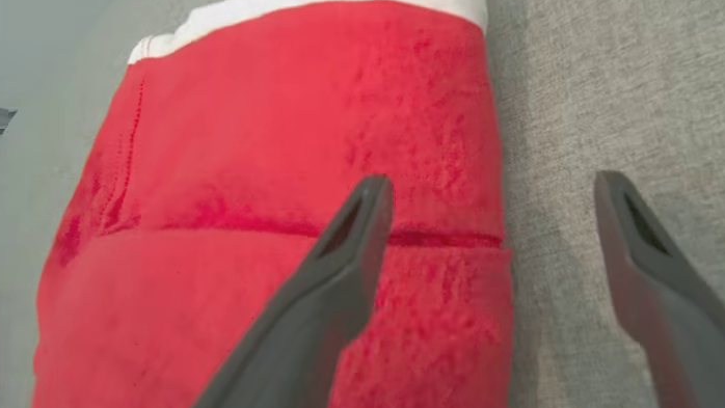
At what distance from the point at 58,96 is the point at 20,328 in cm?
17.4

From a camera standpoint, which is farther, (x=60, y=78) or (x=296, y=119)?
(x=60, y=78)

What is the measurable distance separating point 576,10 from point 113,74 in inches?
12.58

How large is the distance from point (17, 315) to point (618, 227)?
1.494ft

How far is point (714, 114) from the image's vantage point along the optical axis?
4.03 inches

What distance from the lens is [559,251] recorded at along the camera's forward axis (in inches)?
5.06

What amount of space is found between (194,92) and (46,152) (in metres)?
0.30

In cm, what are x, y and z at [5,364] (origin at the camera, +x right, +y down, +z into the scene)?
(-25.7, 11.6, 43.9)

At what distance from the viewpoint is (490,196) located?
0.13 m

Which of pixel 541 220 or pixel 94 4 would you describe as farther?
pixel 94 4

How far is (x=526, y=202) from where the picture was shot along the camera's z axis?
0.444 ft

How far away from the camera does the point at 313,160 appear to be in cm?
15.3

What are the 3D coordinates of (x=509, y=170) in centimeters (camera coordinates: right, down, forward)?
(4.1, -0.9, 14.0)

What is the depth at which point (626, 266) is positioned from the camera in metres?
0.08

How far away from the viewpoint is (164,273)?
0.548 feet

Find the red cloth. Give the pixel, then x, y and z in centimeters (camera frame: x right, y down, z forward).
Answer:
[277, 191], at (-2.4, -0.4, 15.8)

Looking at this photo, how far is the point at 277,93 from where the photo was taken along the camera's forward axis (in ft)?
0.54

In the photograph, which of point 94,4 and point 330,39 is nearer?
point 330,39
